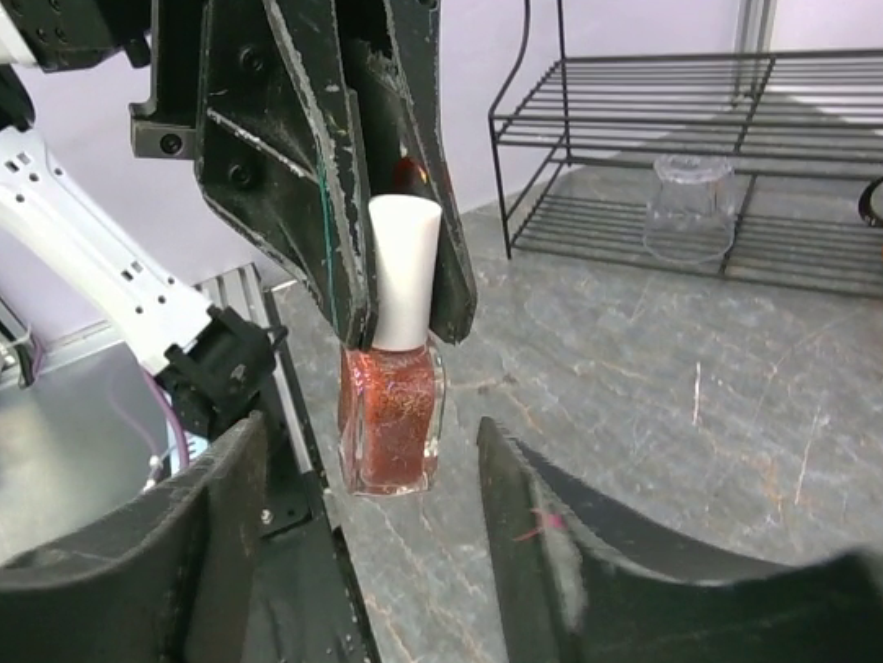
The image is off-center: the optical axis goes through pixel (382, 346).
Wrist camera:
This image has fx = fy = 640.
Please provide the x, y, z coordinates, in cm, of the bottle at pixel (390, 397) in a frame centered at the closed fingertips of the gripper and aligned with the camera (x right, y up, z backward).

(0.4, 1.1, 2.2)

